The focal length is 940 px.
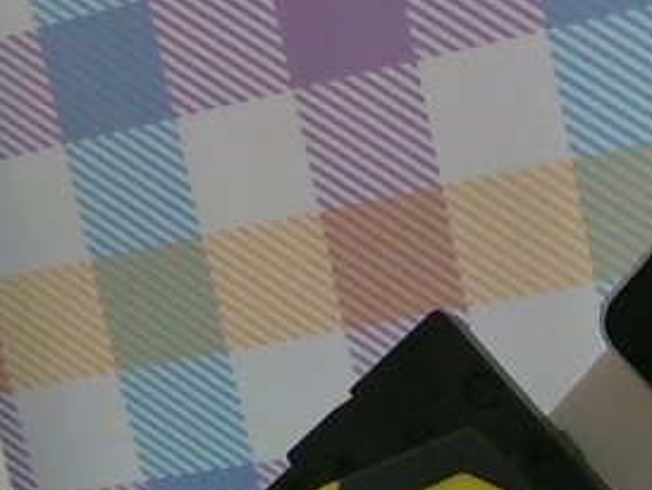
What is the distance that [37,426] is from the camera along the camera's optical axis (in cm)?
71.4

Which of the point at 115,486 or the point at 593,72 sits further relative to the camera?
the point at 115,486

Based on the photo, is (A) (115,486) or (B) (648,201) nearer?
(B) (648,201)

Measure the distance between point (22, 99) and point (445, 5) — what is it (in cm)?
31.3

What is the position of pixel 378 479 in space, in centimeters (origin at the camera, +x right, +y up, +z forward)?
(0.7, -3.2, 12.9)

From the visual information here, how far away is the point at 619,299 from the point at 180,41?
55.7 centimetres

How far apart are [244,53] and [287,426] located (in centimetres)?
27.4

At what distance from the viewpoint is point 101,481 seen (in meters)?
0.71

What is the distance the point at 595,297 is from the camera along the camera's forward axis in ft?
2.19

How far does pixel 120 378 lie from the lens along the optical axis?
0.70m

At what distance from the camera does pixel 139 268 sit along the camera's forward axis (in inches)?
27.22

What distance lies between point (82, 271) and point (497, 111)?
1.060 ft

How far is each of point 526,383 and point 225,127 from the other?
28.0 cm

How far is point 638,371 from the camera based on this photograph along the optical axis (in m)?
0.16

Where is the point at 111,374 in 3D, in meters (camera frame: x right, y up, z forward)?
(-0.164, -0.098, 0.703)

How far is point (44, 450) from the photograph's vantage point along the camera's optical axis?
2.347 ft

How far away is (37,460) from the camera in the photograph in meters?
0.72

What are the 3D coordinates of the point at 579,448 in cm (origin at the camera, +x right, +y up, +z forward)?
(4.4, -3.6, 17.1)

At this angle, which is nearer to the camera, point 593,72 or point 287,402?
point 593,72

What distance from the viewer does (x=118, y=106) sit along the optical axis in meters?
0.68

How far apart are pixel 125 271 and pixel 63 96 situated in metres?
0.14
